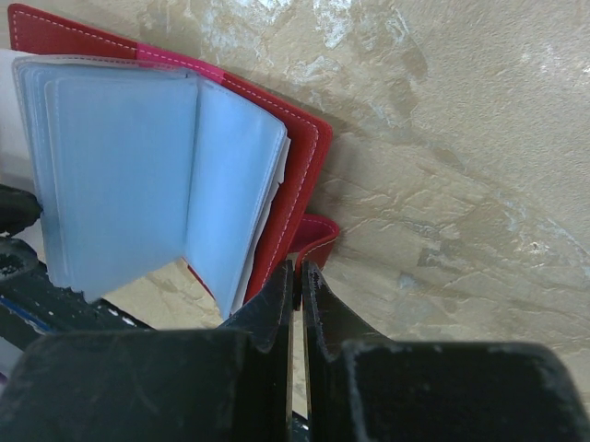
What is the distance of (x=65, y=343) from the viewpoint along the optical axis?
3.3cm

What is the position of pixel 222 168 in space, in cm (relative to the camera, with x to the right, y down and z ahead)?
(-3.2, -2.3, 14.7)

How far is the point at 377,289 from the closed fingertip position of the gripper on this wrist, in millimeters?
43

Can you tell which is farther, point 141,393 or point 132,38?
point 132,38

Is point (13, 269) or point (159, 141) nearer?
point (13, 269)

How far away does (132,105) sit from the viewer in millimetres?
132

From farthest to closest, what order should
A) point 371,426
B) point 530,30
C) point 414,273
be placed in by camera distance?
point 414,273 → point 530,30 → point 371,426

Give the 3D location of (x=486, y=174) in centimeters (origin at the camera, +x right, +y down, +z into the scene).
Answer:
(6.8, -1.9, 13.3)

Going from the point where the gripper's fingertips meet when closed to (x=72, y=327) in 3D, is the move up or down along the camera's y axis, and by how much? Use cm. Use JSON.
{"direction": "down", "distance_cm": 6.0}

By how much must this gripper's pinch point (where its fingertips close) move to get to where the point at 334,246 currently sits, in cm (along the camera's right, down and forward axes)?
(1.6, -0.9, 1.9)

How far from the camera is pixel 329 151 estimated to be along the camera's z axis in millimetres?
152

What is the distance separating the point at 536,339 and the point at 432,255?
5.6 centimetres

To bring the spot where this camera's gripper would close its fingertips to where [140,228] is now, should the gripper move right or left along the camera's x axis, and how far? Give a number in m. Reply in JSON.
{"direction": "left", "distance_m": 0.070}

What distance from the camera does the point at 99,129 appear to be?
12.8cm

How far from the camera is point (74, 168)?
0.424ft

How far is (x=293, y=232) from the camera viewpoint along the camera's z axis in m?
0.139

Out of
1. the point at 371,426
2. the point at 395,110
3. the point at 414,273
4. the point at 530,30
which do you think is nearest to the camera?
the point at 371,426

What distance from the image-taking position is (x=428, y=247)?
152 mm

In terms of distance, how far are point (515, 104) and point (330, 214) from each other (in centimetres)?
8.1

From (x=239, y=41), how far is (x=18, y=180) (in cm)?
10.5

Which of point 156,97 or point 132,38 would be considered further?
point 132,38

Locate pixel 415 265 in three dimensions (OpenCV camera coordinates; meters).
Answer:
(0.049, 0.017, 0.158)

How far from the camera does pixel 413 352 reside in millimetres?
33

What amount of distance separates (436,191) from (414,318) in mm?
63

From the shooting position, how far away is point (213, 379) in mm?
31

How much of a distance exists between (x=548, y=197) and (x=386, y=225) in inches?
2.34
